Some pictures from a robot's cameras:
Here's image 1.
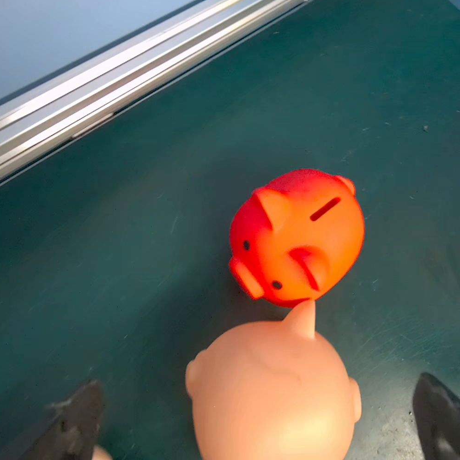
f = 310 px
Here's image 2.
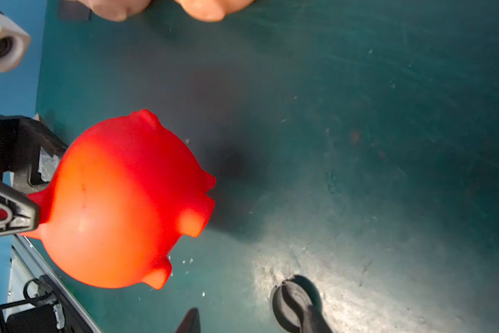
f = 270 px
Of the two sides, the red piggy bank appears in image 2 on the left.
